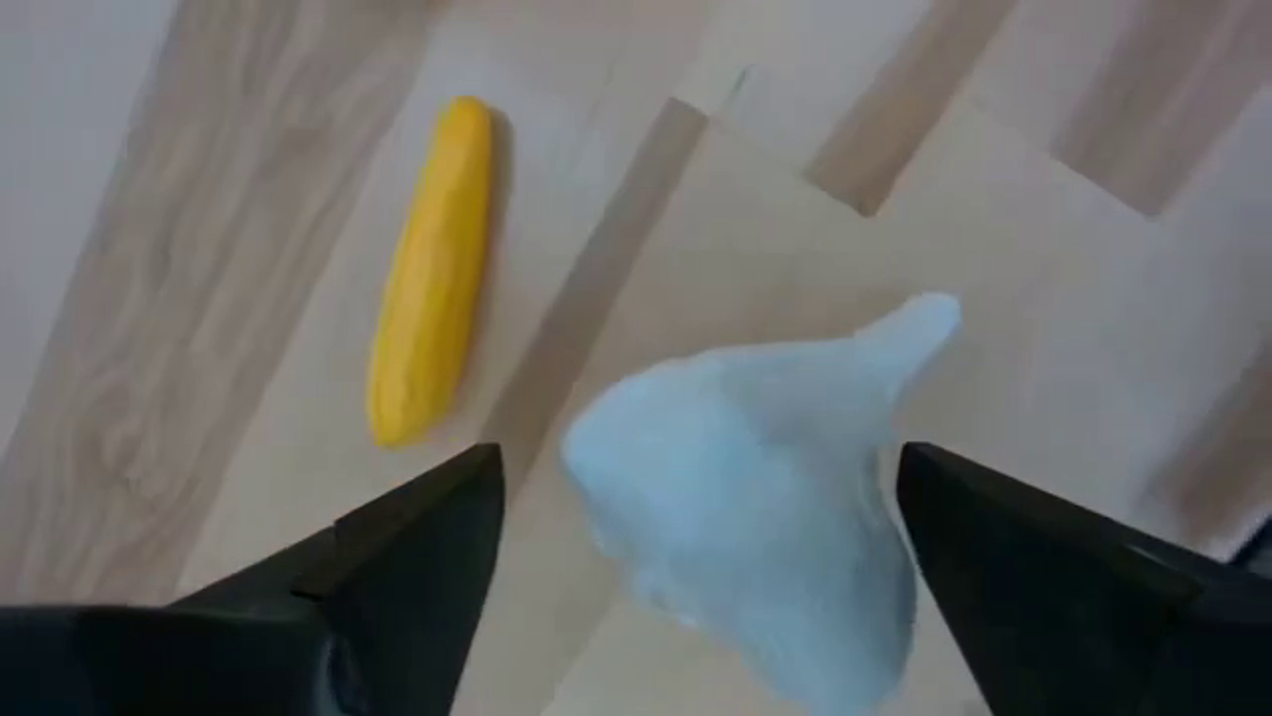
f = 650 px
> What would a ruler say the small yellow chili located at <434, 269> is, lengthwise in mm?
~65 mm
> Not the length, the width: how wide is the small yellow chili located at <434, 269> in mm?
~17 mm
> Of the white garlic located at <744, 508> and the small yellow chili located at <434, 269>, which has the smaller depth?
the white garlic
